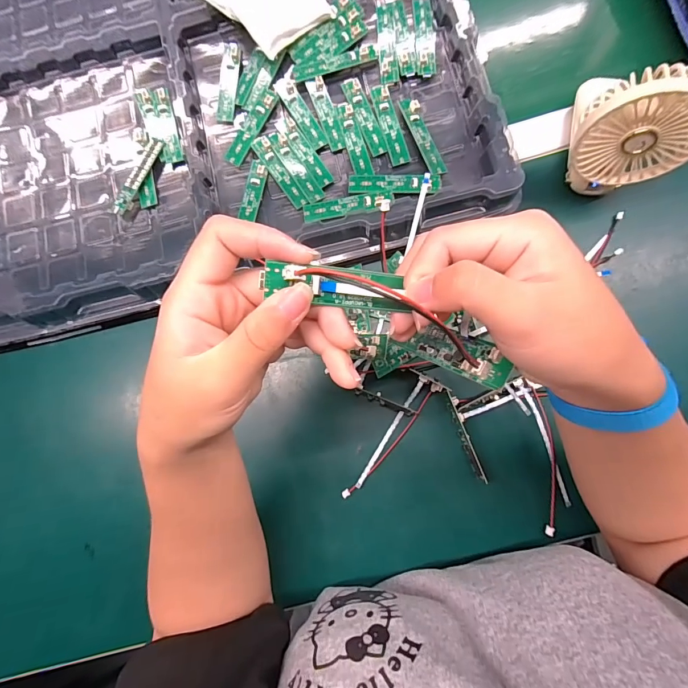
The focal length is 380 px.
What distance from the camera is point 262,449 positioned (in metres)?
0.359

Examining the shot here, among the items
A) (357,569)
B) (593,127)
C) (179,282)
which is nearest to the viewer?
(179,282)

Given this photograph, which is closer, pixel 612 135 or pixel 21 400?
pixel 612 135

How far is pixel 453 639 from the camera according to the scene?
0.784 feet

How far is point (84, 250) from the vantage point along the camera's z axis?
0.366m

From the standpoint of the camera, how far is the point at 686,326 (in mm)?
352

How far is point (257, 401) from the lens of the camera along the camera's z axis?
14.32 inches

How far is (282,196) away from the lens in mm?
363

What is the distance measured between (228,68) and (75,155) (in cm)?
18.1

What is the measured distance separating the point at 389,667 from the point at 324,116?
434 millimetres

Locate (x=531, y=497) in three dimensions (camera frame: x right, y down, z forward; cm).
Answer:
(16.4, 13.5, 33.4)

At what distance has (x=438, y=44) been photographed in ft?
1.183

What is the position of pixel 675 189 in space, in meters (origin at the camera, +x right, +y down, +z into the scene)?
(0.312, -0.146, 0.359)

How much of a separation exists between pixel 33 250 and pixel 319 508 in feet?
1.231

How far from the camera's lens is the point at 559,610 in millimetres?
215

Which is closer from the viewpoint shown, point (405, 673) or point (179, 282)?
point (179, 282)

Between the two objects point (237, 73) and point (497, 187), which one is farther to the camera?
point (237, 73)

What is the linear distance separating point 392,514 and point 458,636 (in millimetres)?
110

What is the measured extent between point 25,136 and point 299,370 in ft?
1.234

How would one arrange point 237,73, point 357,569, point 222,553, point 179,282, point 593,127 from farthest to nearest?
point 237,73 → point 357,569 → point 593,127 → point 222,553 → point 179,282

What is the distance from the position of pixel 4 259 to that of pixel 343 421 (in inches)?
14.74

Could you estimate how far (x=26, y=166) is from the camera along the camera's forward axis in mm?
383

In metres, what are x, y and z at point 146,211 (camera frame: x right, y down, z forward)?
(-0.196, -0.131, 0.369)
